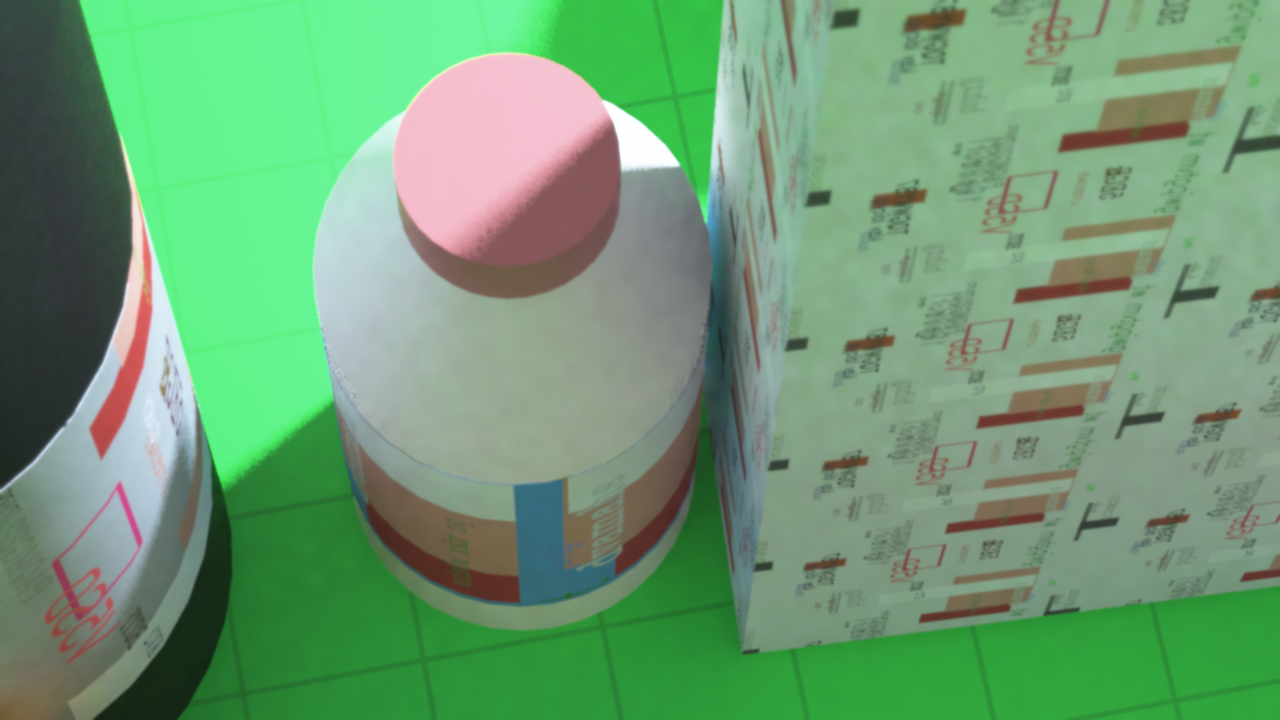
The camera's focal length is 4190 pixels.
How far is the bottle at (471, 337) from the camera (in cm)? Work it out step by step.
Real size ≈ 5.5 cm
Opposite edges: (320, 325), (704, 357)
Size in pixels = √((704 - 320)² + (357 - 325)²) = 385 px
Distance = focal length × real size / size in pixels = 4190 × 5.5 / 385 = 59.9 cm
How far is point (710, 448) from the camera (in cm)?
68.2
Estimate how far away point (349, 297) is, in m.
0.580
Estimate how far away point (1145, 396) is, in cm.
56.4
